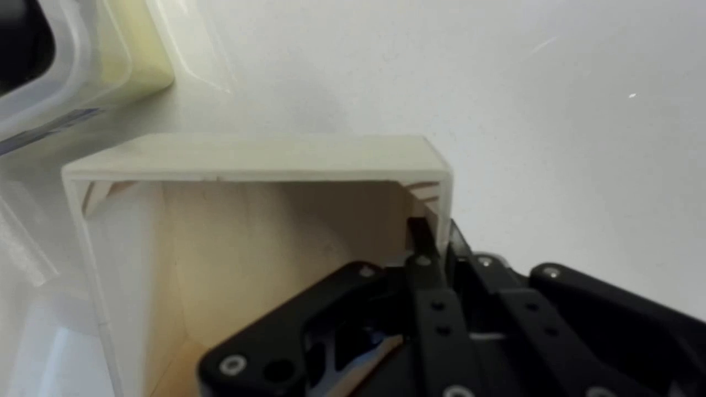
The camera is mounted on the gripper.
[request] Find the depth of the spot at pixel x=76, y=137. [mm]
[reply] 233mm
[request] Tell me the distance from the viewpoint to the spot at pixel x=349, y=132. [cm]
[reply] 22.8cm
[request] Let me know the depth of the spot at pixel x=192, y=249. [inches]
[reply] 8.5in
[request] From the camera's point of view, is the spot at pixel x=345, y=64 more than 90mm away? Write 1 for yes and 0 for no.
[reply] 1
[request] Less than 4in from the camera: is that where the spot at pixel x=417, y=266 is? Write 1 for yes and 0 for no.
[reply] 0
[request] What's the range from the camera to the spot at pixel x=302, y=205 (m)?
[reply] 0.210m
